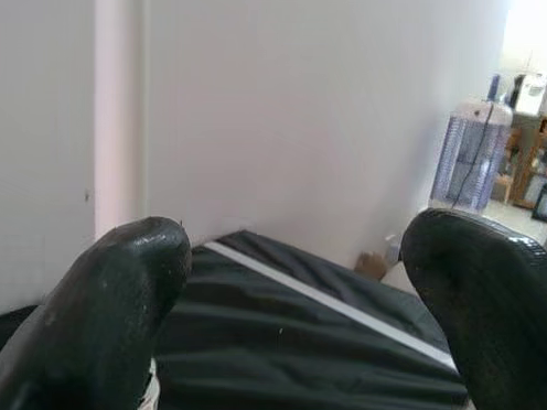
Prompt: Between pixel <313, 86> and pixel <19, 336>, which is nearer the lens?
Response: pixel <19, 336>

Prompt: How much farther away does pixel <360, 20> sit than pixel <148, 300>, in cm? Write numbers in words.
Response: eighty-two centimetres

Prompt: For this image, is pixel <471, 258> less than 4 centimetres away from the camera? (yes/no)
Response: no

Prompt: camera to pixel <86, 268> distance pls
[cm] Write numbers in words.
Response: seven centimetres

Prompt: Compute the norm of the vector from pixel <491, 382> to pixel <313, 86>. [cm] Write numbers in words.
Response: eighty-three centimetres

Prompt: Let me know the depth of pixel <491, 382>. [cm] Write numbers in words.
Response: seven centimetres

Prompt: What's the straight distance from pixel <360, 20> over to pixel <148, 300>, in cm? Write numbers in words.
Response: ninety-three centimetres

Prompt: Estimate the real-world distance between pixel <471, 258> and pixel <86, 268>. [cm] Write numbers in words.
Response: six centimetres

